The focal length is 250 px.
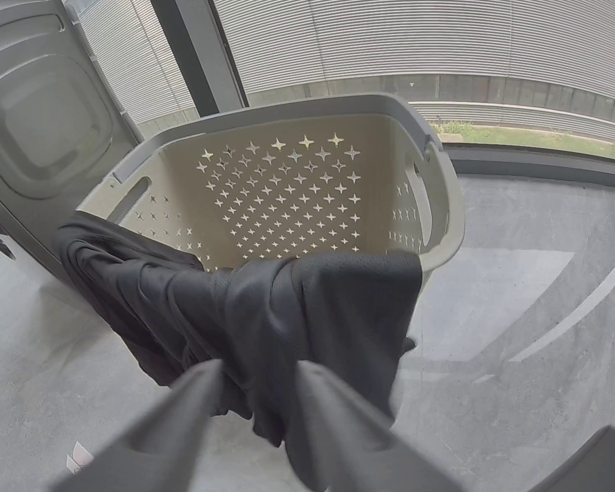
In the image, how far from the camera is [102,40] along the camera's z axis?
0.510 m

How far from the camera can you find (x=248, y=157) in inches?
14.36

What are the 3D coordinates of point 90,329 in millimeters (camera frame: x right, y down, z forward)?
(-577, 243, 513)

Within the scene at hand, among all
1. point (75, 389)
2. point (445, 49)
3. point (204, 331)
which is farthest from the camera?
point (445, 49)

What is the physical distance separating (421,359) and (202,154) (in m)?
0.503

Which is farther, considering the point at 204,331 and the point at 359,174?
the point at 359,174

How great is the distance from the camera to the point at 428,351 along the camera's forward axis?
0.420 meters

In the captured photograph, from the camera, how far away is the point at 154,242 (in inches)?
12.74

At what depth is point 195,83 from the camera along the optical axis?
518mm

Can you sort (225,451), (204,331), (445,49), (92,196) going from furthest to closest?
(445,49)
(225,451)
(92,196)
(204,331)

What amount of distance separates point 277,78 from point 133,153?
20.04 inches

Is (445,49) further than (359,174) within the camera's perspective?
Yes

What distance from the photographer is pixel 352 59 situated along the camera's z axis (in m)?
0.572

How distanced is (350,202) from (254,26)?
55.4cm

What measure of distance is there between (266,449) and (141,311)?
325mm

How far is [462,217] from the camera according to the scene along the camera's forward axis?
0.457 feet

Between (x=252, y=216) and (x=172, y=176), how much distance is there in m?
0.164

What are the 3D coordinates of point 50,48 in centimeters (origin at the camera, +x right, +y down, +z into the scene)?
(-48.4, -39.8, 24.2)

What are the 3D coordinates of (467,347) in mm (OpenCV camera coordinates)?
(288, 178, 409)

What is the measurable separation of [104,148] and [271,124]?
0.425m

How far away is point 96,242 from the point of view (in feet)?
0.688

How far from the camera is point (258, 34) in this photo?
0.535 meters

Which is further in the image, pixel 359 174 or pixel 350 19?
pixel 350 19
